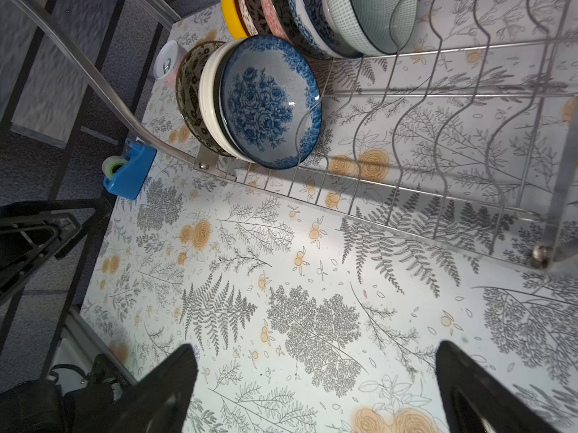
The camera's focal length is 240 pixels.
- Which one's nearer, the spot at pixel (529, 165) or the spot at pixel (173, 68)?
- The spot at pixel (529, 165) is closest.
